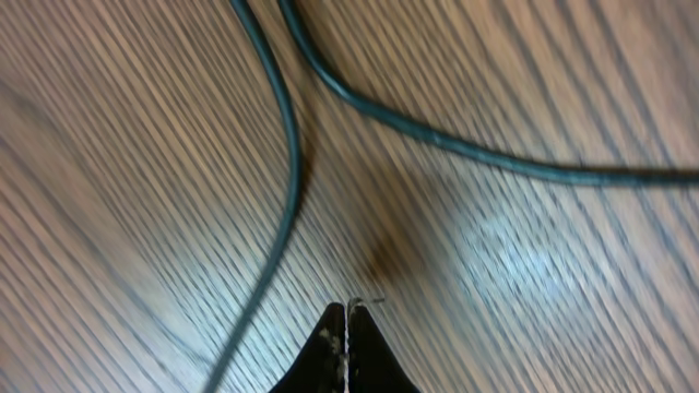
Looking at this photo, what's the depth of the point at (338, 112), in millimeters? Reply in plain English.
107 millimetres, roughly.
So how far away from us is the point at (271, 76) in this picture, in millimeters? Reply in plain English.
Looks like 106 millimetres.
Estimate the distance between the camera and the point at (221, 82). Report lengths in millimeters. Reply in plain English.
Roughly 109 millimetres from the viewpoint.
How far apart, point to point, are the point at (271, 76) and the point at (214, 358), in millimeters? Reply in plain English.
Around 97 millimetres, point to point.
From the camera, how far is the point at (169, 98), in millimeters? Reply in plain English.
That's 111 millimetres.
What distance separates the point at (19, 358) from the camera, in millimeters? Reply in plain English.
132 millimetres from the camera.
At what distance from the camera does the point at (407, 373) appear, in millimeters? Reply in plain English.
118 millimetres, roughly.
